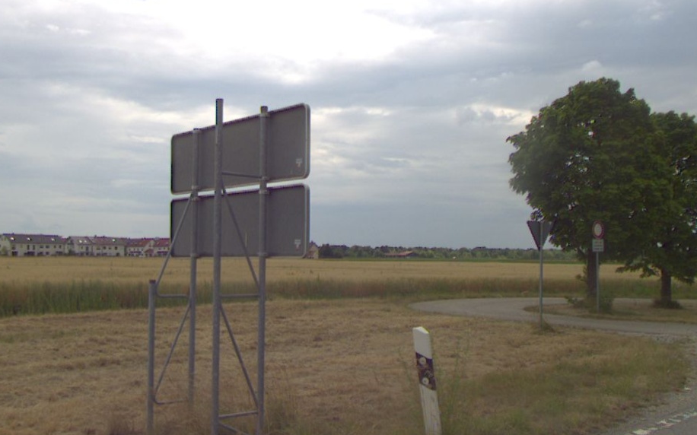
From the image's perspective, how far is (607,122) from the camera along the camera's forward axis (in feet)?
96.6

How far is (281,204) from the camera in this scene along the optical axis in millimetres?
6580

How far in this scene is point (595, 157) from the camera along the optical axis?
28308 mm

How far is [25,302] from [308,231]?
17313 millimetres

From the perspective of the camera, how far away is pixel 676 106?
113 feet

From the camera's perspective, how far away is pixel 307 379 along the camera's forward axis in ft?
33.5

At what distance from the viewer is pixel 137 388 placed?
30.1ft

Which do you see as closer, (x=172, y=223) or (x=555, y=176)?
(x=172, y=223)

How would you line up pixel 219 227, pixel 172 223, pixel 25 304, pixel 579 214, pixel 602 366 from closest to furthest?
pixel 219 227 < pixel 172 223 < pixel 602 366 < pixel 25 304 < pixel 579 214

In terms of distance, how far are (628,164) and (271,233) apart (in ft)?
79.7

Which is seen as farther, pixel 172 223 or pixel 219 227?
pixel 172 223

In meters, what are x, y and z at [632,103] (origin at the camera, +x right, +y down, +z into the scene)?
(10.18, -3.96, 29.71)

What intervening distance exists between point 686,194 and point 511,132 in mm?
7773

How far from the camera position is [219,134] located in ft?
21.8

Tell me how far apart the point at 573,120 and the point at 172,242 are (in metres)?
23.2

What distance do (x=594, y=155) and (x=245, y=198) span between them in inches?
926

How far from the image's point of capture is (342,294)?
33604 mm

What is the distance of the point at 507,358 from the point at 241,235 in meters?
7.38

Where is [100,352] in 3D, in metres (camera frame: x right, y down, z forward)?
(-4.20, 2.19, 12.28)

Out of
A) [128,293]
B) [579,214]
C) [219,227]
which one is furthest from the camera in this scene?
[579,214]

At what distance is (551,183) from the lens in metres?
29.1

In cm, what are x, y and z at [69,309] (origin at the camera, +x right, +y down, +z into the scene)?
(-815, 258, 2110)

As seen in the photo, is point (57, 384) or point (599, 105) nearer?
point (57, 384)
